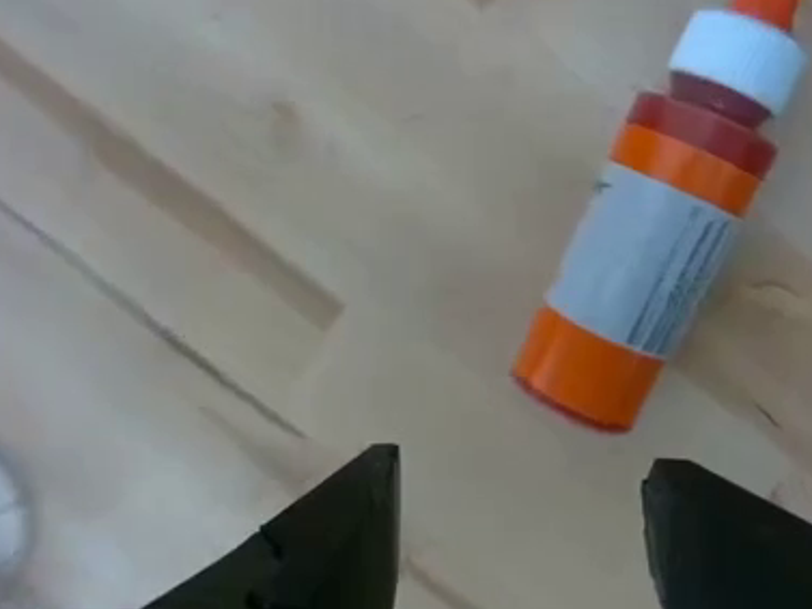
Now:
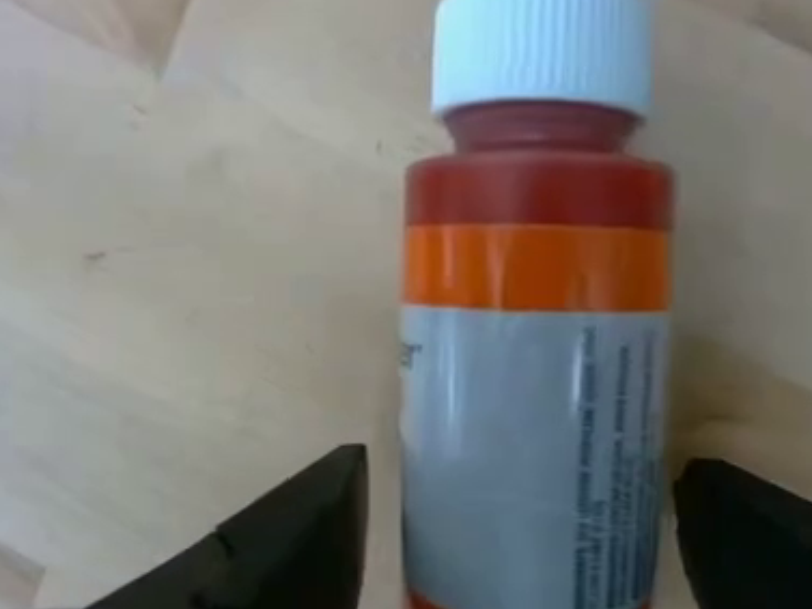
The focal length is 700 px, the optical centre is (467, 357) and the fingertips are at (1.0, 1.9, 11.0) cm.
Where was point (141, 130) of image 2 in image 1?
[465, 42]
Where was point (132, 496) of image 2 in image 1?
[398, 258]
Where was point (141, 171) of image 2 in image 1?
[456, 68]
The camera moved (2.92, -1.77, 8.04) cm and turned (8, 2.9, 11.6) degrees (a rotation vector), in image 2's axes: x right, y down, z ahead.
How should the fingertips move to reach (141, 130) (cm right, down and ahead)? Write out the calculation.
Same point in image 1: (465, 42)
Lens distortion: small
Without the rotation = (465, 42) rotated by (-8, -2.9, -11.6) degrees = (380, 162)
Disparity in x = 380 - 141 = 239 px
Pixels from centre = 380 - 467 = -87 px
Depth = (focal length * move right - pixels from centre * move ahead) / disparity = (700 * 2.92 - (-87) * 8.04) / 239 = (2044 - (-699.48)) / 239 = 2743.48 / 239 = 11.5 cm
Right of the camera = (x - centre x) * depth / focal length = (141 - 467) * 11.5 / 700 = -5.4 cm
Down from the camera = (y - centre y) * depth / focal length = (130 - 357) * 11.5 / 700 = -3.7 cm
Offset = (right, down, depth) - fingertips = (-5.4, -3.7, 11.5) - (1.0, 1.9, 11.0) = (-6.4, -5.6, 0.5) cm
Between the fingers? no
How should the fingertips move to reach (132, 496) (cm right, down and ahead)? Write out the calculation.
Same point in image 1: (398, 258)
Lens distortion: small
Without the rotation = (398, 258) rotated by (-8, -2.9, -11.6) degrees = (354, 375)
Disparity in x = 354 - 132 = 222 px
Pixels from centre = 354 - 467 = -113 px
Depth = (focal length * move right - pixels from centre * move ahead) / disparity = (700 * 2.92 - (-113) * 8.04) / 222 = (2044 - (-908.52)) / 222 = 2952.52 / 222 = 13.3 cm
Right of the camera = (x - centre x) * depth / focal length = (132 - 467) * 13.3 / 700 = -6.4 cm
Down from the camera = (y - centre y) * depth / focal length = (496 - 357) * 13.3 / 700 = 2.6 cm
Offset = (right, down, depth) - fingertips = (-6.4, 2.6, 13.3) - (1.0, 1.9, 11.0) = (-7.4, 0.7, 2.3) cm
Between the fingers? no
